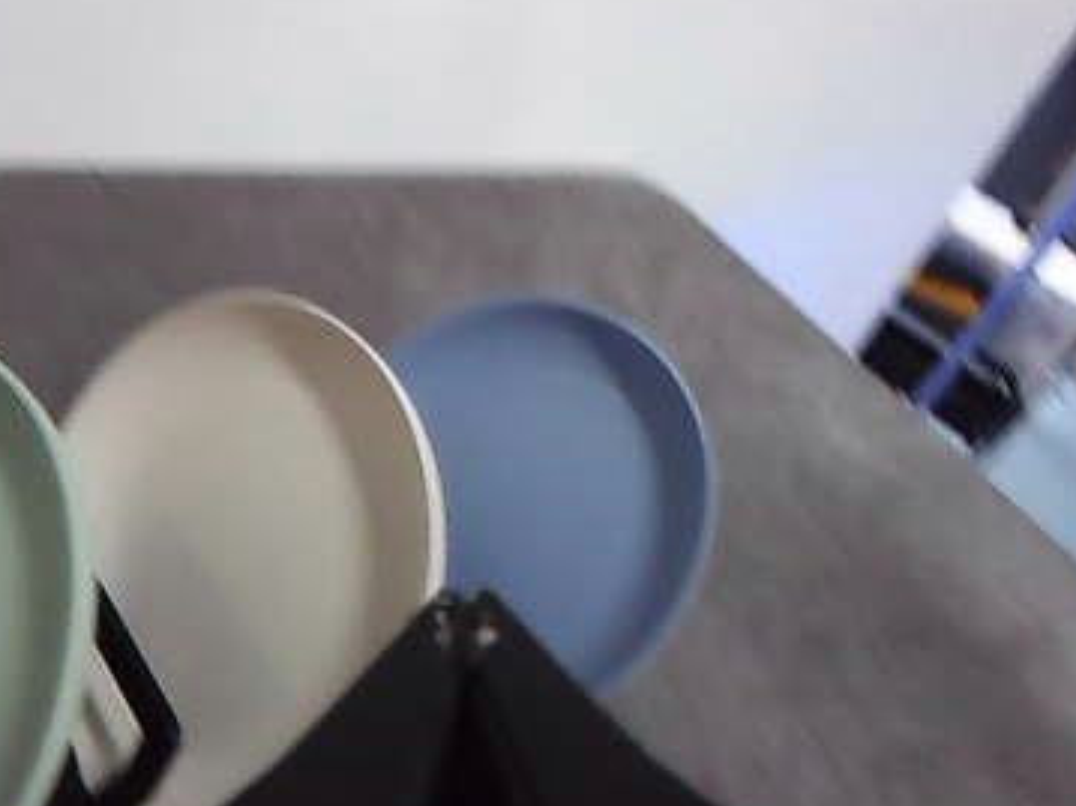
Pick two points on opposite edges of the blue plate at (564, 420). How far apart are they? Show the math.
Real size ≈ 17.9 cm
Opposite edges: (521, 297), (623, 676)
Size in the image = √((623 - 521)² + (676 - 297)²) = 392 px
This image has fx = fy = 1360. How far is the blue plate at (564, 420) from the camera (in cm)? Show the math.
Depth = focal length × real size / size in the image = 1360 × 17.9 / 392 = 62.1 cm
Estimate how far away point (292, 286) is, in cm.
87.0
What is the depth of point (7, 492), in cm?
41.5
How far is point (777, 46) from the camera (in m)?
1.251
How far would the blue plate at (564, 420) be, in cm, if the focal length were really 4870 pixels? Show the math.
Depth = focal length × real size / size in the image = 4870 × 17.9 / 392 = 222.4 cm
